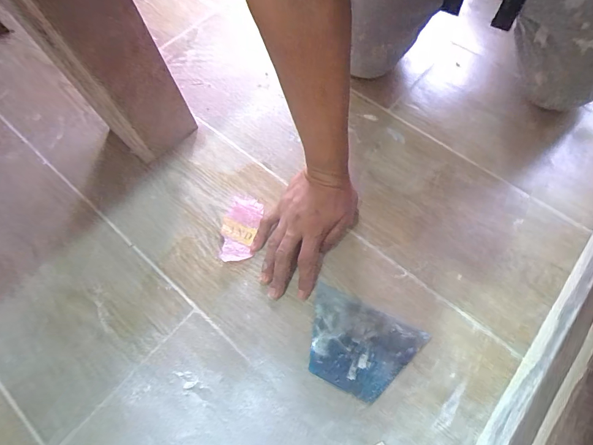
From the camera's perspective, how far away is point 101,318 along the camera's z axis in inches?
17.25

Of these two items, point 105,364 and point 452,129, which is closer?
point 105,364

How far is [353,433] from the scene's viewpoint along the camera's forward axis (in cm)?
36.4

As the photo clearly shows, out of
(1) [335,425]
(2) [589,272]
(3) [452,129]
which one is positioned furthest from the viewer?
(3) [452,129]

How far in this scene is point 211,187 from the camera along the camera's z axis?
0.506m

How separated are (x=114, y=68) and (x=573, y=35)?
55.9cm

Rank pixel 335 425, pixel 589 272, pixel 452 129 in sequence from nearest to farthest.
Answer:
1. pixel 335 425
2. pixel 589 272
3. pixel 452 129

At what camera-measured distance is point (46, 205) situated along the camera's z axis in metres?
0.572

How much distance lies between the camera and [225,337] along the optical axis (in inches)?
16.52

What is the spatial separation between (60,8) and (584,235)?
0.658 m

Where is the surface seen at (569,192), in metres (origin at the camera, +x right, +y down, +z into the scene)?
(0.387, -0.043, 0.460)

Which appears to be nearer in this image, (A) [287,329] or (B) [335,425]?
(B) [335,425]

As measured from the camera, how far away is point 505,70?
0.546 m

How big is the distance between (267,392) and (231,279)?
0.461 ft

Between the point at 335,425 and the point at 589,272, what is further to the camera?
the point at 589,272

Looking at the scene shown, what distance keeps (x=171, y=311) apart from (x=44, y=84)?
465 millimetres

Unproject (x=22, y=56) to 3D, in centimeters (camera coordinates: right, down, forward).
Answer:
(-45.8, -28.1, 61.7)

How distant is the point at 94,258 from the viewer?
47.2 centimetres

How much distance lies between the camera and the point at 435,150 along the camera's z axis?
506mm

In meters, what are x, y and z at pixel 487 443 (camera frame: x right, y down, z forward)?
(0.202, 0.232, 0.348)

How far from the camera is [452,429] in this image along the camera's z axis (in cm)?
35.7

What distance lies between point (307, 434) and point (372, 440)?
0.069m

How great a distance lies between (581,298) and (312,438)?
0.359m
